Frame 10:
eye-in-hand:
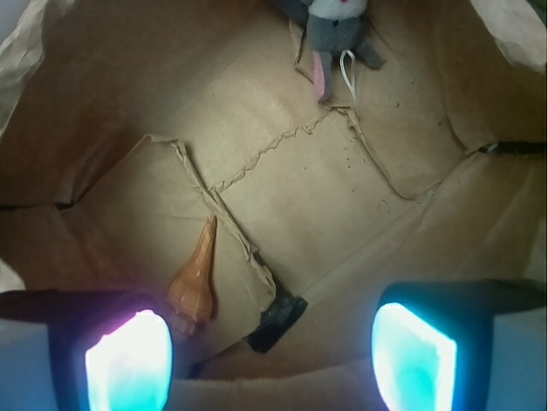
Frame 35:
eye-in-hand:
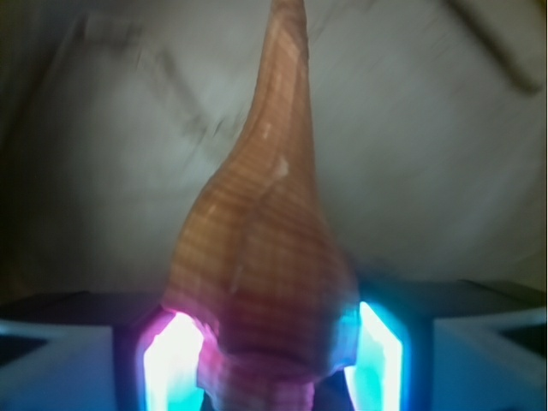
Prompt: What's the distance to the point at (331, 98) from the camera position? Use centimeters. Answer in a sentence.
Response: I'd estimate 11.2 centimetres.

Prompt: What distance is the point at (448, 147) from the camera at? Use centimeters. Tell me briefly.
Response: Maybe 10.7 centimetres.

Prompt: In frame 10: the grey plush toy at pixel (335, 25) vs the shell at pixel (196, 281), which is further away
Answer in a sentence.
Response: The shell lies farther out.

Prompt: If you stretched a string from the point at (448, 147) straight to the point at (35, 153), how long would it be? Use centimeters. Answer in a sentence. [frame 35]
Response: That's roughly 16.6 centimetres.

